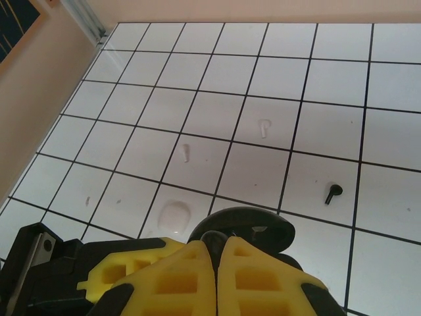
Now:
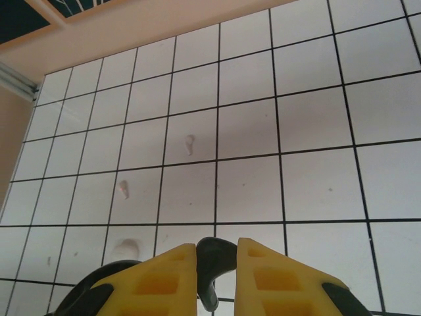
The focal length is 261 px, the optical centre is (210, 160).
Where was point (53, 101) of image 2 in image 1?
[122, 50]
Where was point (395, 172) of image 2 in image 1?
out of view
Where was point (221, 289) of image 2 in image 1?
hidden
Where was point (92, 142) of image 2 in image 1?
[158, 99]
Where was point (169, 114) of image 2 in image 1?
[247, 94]
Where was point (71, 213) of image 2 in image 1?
[121, 161]
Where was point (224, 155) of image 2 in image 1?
[300, 148]
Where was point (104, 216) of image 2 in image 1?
[157, 173]
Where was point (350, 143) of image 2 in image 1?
out of view
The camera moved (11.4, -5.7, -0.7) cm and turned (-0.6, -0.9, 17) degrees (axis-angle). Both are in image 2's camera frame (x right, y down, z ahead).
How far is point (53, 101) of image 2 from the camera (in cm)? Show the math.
Same point in image 1: (122, 50)
Lens distortion: small
Without the rotation = (122, 50) rotated by (0.6, 0.9, -17) degrees = (98, 77)
Disparity in x = 98 - 53 = 45 px
Pixels from centre = 98 - 210 = -112 px
Depth = (focal length · move right - pixels from centre · move ahead) / disparity = (261 · 11.4 - (-112) · (-0.7)) / 45 = (2975.4 - 78.4) / 45 = 2897 / 45 = 64.4 cm
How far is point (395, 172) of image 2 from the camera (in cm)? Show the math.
Same point in image 1: out of view, so can't triangulate
Depth ≈ 32.4 cm
